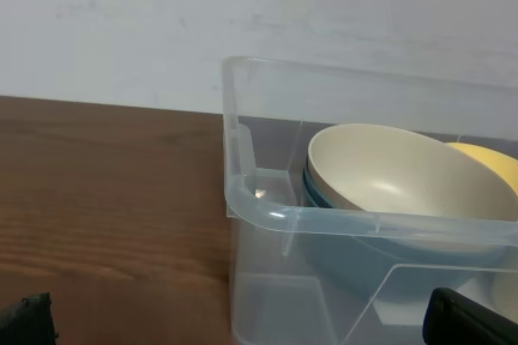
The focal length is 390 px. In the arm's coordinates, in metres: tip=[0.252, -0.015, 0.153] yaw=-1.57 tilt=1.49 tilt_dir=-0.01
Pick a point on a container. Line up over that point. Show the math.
Container: at (305, 315)
Going straight down, the gripper lands: below the picture
Gap right in the picture ≈ 0.069 m
Gap up in the picture ≈ 0.111 m
Picture right, in the arm's axes = (cos(yaw), sin(yaw)) = (cos(-1.57), sin(-1.57)) = (0.001, -1.000)
Picture up, in the arm's axes = (-sin(yaw), cos(yaw)) = (1.000, 0.001)
Move = gap right × picture right + gap up × picture up = 0.069 × (0.001, -1.000) + 0.111 × (1.000, 0.001) = (0.111, -0.069) m
Goal = tip + move = (0.252, -0.015) + (0.111, -0.069) = (0.363, -0.084) m
Length of the move = √(0.111² + (-0.069)²) = 0.131 m
Lined up to begin with (within 0.02 m)? 0.131 ≥ 0.02, so no
